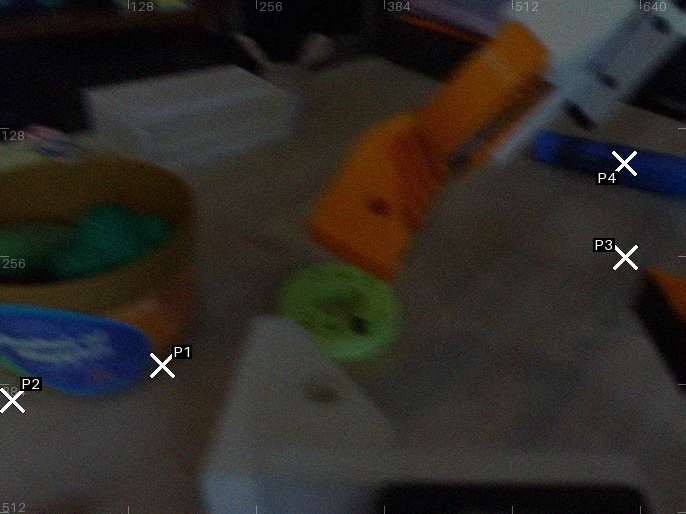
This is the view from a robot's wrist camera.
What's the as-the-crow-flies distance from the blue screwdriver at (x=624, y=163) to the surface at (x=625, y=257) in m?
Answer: 0.158 m.
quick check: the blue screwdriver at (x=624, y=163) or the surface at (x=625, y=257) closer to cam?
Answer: The surface at (x=625, y=257).
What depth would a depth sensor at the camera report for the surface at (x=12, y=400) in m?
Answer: 0.340 m.
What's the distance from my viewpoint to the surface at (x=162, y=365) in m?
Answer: 0.365 m.
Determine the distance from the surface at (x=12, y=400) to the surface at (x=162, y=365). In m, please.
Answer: 0.084 m.
